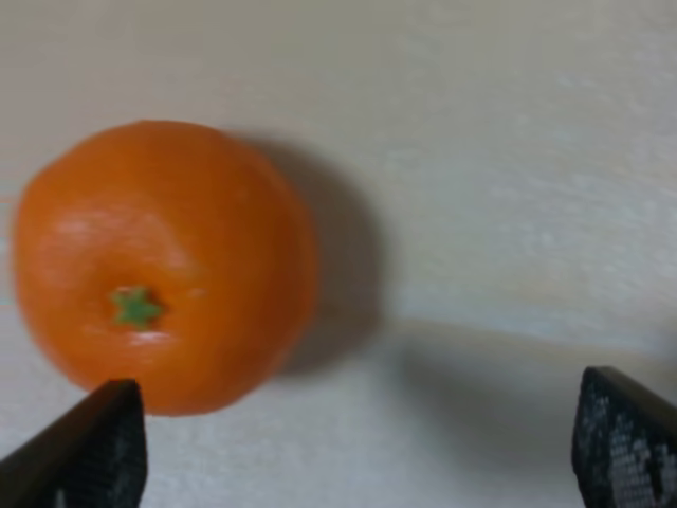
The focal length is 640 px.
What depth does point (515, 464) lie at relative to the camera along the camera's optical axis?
206mm

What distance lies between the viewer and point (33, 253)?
144mm

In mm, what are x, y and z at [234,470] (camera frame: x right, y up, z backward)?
(-35, -72, -215)

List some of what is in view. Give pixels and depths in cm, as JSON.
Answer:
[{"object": "round orange mandarin", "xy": [160, 265], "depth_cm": 14.2}]

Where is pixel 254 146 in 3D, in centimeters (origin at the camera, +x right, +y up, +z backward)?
(-2.5, 3.2, -19.0)

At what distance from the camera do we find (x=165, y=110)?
19.0 cm

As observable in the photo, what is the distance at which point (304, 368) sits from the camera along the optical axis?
0.672 feet

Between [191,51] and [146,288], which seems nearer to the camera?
[146,288]

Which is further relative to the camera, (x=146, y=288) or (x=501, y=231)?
(x=501, y=231)

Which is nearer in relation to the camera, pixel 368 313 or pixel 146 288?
pixel 146 288

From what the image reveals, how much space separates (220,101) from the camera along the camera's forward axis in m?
0.188

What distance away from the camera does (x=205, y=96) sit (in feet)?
0.616

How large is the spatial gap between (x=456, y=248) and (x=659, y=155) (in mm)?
61

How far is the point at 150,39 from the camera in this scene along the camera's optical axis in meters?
0.185

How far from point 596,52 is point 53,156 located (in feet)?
0.521

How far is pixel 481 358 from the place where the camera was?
199 mm

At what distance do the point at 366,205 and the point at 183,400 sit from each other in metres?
0.076

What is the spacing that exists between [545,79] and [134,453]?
14.2cm
